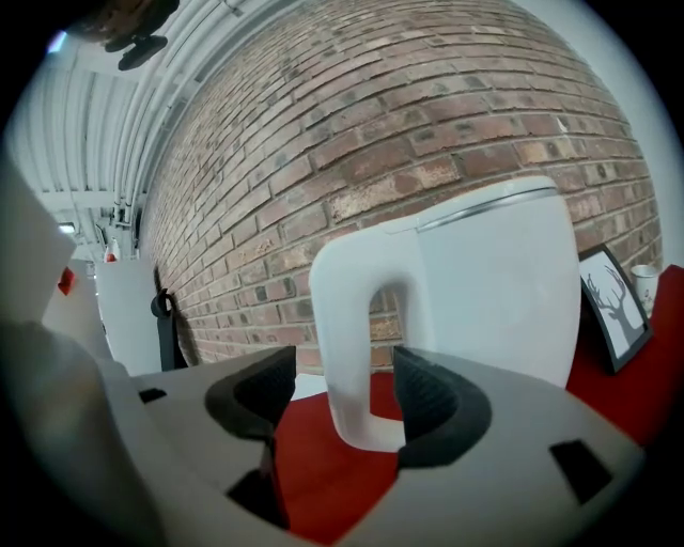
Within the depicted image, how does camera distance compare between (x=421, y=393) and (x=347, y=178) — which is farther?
(x=347, y=178)

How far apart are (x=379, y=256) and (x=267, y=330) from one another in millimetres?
424

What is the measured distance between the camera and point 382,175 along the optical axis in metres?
0.246

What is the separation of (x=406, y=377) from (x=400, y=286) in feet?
0.183

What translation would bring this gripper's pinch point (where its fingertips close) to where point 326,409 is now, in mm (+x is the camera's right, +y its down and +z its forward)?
(-18, 180, 118)

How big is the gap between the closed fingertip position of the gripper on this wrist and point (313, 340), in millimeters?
267

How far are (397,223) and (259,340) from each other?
0.496 m

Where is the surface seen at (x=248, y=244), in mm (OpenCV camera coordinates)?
(-242, -73, 386)

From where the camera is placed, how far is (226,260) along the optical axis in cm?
44.0

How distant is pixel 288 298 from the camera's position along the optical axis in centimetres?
35.9

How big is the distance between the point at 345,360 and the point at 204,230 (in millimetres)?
668

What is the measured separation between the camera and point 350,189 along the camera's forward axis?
0.888ft

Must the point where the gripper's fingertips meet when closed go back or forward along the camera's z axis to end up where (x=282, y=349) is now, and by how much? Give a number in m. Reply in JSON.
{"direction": "back", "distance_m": 0.023}

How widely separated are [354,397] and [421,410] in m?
0.045

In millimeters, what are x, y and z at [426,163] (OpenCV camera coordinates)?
(139, -176, 216)

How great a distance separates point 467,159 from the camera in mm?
189

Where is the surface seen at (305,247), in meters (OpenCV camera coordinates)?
(-0.073, -0.050, 0.321)

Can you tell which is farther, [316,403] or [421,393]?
[316,403]

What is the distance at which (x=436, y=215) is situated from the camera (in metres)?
0.069

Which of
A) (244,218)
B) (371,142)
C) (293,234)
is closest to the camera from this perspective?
(371,142)

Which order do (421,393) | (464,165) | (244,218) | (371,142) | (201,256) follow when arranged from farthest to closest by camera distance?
(201,256), (244,218), (371,142), (464,165), (421,393)

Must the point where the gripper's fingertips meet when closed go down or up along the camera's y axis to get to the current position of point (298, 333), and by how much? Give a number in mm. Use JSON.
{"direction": "down", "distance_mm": 94}

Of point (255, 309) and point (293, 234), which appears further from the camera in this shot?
point (255, 309)

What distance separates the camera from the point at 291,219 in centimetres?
32.5

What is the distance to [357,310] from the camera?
88 mm

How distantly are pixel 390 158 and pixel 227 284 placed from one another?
550 millimetres

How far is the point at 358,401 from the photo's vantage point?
91mm
